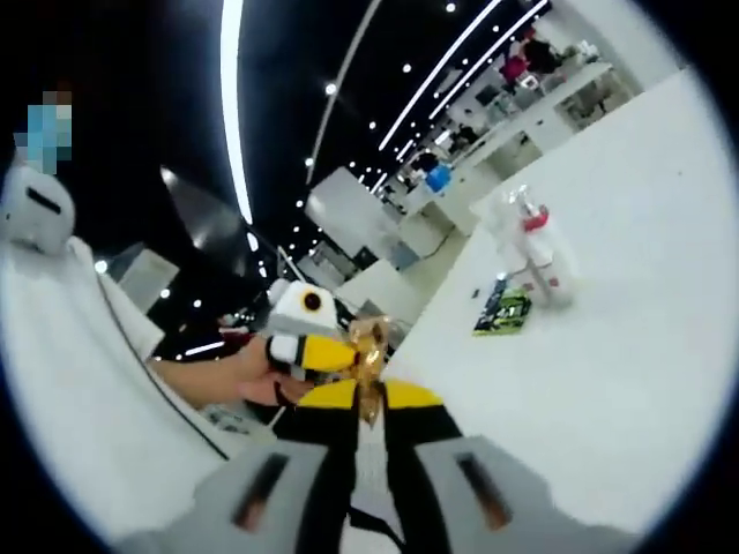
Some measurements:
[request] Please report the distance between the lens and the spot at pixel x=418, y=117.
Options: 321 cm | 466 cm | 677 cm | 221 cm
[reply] 466 cm
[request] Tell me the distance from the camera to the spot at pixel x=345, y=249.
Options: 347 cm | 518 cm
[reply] 518 cm
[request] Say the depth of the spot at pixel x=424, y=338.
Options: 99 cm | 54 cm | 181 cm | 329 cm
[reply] 54 cm
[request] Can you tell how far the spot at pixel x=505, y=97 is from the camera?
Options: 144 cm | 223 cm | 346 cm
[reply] 346 cm
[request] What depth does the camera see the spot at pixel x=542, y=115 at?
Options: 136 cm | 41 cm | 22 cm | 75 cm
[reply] 136 cm
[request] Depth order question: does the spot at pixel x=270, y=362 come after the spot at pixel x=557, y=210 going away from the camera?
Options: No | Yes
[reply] No
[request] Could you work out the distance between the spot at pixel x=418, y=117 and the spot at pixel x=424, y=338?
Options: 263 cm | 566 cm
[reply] 566 cm
